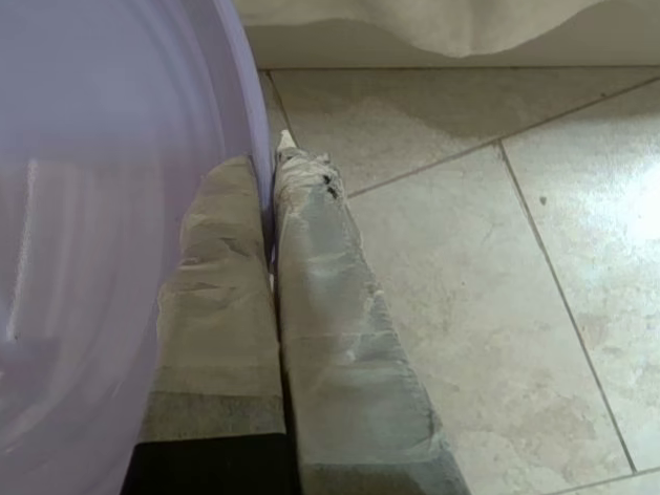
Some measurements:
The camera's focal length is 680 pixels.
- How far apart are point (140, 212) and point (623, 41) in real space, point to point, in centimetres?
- 53.3 centimetres
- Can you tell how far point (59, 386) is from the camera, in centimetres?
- 16.0 centimetres
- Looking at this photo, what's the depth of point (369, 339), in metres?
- 0.091 metres
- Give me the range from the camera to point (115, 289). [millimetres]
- 157 millimetres
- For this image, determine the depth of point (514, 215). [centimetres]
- 68.6 centimetres
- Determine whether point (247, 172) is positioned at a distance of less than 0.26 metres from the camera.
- yes
